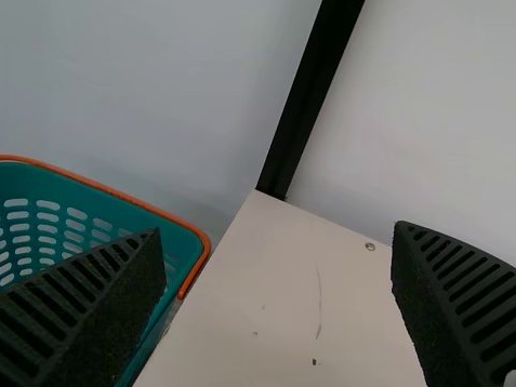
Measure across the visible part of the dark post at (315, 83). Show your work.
Actual size ≈ 3.9 cm
Edges: (295, 75), (328, 88)
Size in the image = sqrt((328 - 295)^2 + (88 - 75)^2) = 35 px
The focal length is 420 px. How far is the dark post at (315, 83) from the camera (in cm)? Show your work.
Depth = focal length * actual size / size in the image = 420 * 3.9 / 35 = 46.8 cm
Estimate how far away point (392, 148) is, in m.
0.536
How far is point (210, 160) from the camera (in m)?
0.590
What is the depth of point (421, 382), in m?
0.406
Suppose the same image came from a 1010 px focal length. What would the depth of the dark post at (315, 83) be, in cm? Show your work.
Depth = focal length * actual size / size in the image = 1010 * 3.9 / 35 = 112.5 cm
